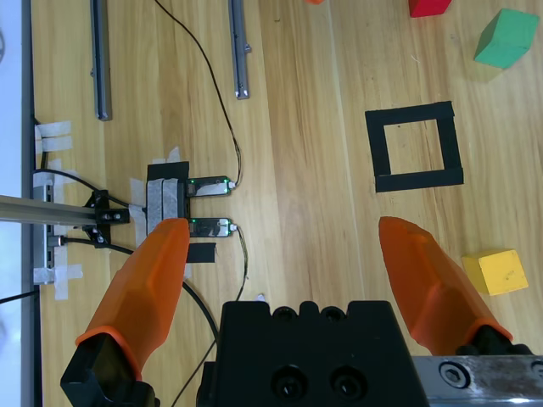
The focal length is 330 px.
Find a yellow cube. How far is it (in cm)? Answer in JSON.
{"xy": [496, 271], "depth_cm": 34.0}
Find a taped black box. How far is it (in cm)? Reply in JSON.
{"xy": [182, 208], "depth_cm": 40.2}
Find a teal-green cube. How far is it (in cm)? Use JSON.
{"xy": [506, 38], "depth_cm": 35.8}
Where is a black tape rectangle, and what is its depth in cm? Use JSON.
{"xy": [415, 147], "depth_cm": 39.9}
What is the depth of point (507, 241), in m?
0.378
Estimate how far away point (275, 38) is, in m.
0.430
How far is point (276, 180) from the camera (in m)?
0.414
